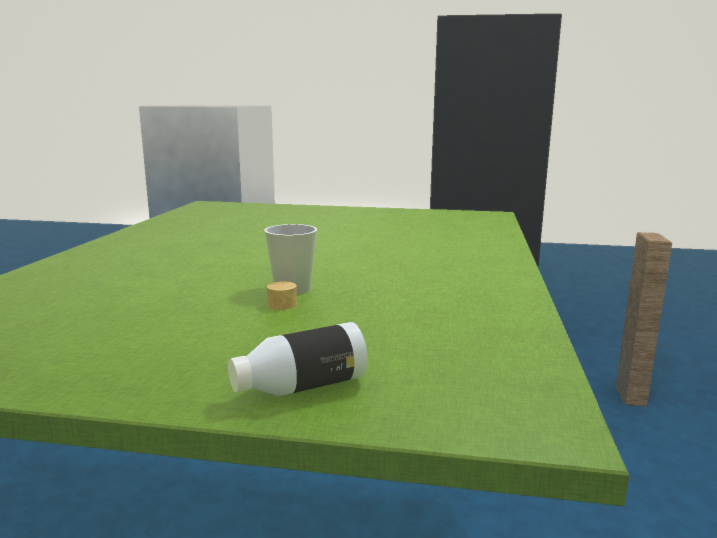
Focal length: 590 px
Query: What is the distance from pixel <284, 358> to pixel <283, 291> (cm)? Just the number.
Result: 24.7
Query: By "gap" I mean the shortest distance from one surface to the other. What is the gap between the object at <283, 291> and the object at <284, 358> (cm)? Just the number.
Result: 18.1
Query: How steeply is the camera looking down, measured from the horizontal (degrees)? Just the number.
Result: 16
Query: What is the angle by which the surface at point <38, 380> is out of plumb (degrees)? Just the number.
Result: 90
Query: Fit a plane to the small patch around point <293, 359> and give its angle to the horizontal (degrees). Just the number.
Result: 58
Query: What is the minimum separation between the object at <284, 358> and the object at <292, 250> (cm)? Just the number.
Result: 22.9
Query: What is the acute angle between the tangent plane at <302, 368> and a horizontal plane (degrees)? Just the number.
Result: 78
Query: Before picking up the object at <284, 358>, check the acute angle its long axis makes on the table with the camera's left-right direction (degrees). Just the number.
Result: 28
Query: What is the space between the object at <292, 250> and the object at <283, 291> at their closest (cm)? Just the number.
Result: 1.9
